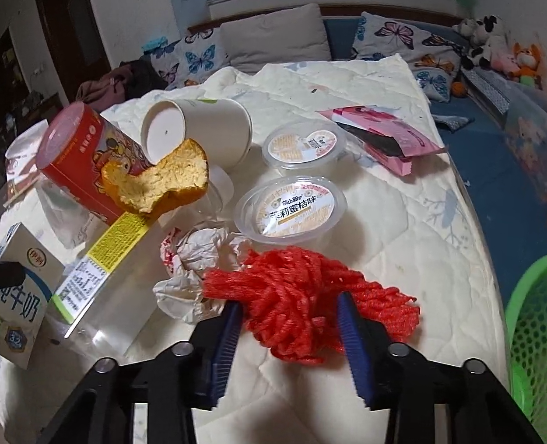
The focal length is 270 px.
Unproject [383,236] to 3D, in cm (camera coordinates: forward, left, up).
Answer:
(17.8, -7.7, -1.0)

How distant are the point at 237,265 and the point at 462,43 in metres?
1.68

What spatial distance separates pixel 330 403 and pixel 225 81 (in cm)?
53.0

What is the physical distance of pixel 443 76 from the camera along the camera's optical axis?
3.295 ft

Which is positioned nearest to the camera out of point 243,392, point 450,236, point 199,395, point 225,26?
point 199,395

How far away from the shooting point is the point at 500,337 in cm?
10.8

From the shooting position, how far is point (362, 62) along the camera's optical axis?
1.444 ft

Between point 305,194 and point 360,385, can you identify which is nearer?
point 360,385

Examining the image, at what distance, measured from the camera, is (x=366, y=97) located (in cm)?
34.1

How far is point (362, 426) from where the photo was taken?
0.10 m

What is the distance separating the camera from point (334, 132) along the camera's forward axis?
0.22 m

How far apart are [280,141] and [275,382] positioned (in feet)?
0.61

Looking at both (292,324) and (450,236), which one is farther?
(450,236)

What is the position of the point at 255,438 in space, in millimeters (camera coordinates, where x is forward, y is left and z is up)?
(105, 11, -110)

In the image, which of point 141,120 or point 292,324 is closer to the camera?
point 292,324

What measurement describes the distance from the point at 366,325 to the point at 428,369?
0.102ft

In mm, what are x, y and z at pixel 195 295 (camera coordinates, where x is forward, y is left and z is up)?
(131, 40, -37)

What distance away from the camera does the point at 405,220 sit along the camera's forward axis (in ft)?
0.60

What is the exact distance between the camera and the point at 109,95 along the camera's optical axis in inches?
54.15

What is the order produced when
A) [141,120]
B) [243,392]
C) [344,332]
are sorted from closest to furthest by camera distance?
[344,332] → [243,392] → [141,120]

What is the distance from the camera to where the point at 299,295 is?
0.11 meters

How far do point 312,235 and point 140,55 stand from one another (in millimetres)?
2259

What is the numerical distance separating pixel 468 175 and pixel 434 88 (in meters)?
0.66
